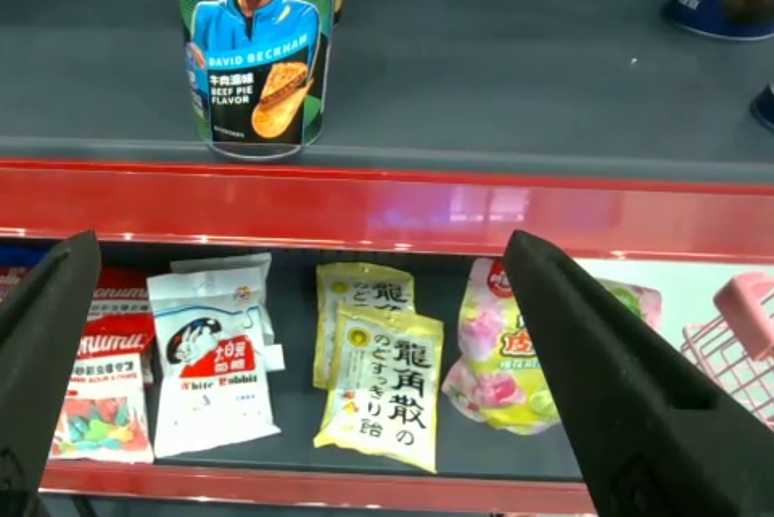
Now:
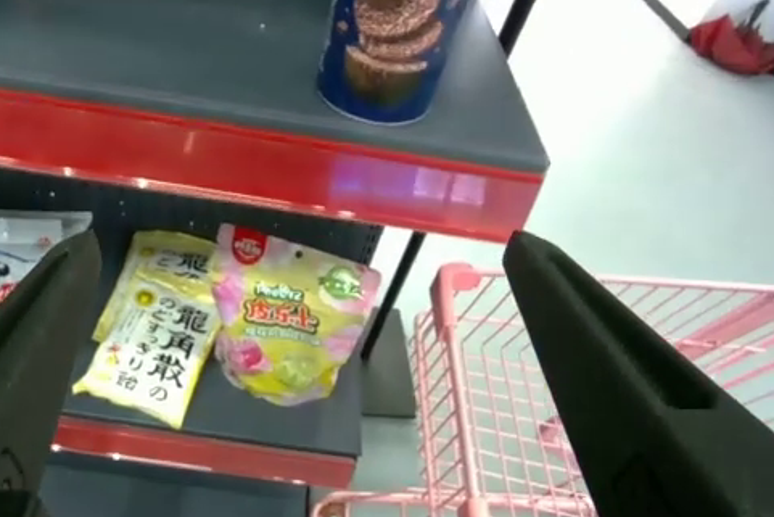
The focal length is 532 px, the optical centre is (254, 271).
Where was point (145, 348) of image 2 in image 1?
[378, 391]
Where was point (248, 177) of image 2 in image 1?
[720, 236]
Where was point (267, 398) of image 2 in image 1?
[511, 429]
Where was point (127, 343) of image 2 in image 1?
[359, 389]
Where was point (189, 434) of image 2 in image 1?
[444, 476]
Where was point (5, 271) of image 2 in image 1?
[217, 327]
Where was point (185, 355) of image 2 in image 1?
[419, 393]
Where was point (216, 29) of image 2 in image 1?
[590, 71]
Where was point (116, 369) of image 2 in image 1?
[357, 417]
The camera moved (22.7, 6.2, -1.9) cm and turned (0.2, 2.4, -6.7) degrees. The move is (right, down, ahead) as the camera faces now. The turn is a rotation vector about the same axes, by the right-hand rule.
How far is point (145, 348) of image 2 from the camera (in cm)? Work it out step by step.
Same point in image 1: (378, 391)
Lens distortion: small
With the camera's turn undone = (378, 391) rotated by (-0.2, -2.4, 6.7) degrees = (340, 404)
Parallax in x = 340 - 145 = 195 px
Pixels from centre = 340 - 254 = 86 px
Depth = (focal length * move right - pixels from centre * move ahead) / parallax = (532 * 22.7 - 86 * (-1.9)) / 195 = (12076.4 - (-163.4)) / 195 = 12239.8 / 195 = 62.8 cm
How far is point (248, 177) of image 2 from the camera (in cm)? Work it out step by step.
Same point in image 1: (720, 236)
Lens distortion: small
With the camera's turn undone = (720, 236) rotated by (-0.2, -2.4, 6.7) degrees = (683, 290)
Parallax in x = 683 - 248 = 435 px
Pixels from centre = 683 - 254 = 429 px
Depth = (focal length * move right - pixels from centre * move ahead) / parallax = (532 * 22.7 - 429 * (-1.9)) / 435 = (12076.4 - (-815.1)) / 435 = 12891.5 / 435 = 29.6 cm
